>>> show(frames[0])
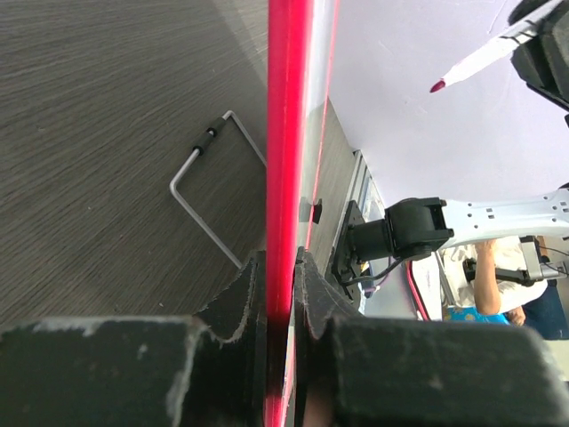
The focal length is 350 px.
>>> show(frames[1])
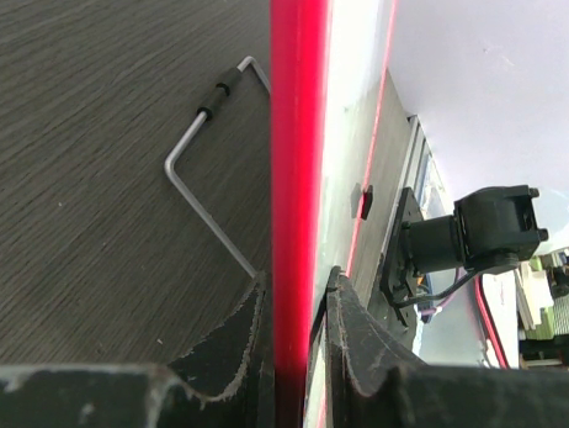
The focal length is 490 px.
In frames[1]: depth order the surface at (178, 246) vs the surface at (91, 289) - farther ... surface at (178, 246)
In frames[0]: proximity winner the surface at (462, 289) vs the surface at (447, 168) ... surface at (447, 168)
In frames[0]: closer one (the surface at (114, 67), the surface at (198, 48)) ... surface at (114, 67)
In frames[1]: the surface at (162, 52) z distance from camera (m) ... 0.29
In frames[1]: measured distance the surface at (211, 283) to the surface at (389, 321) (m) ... 0.27
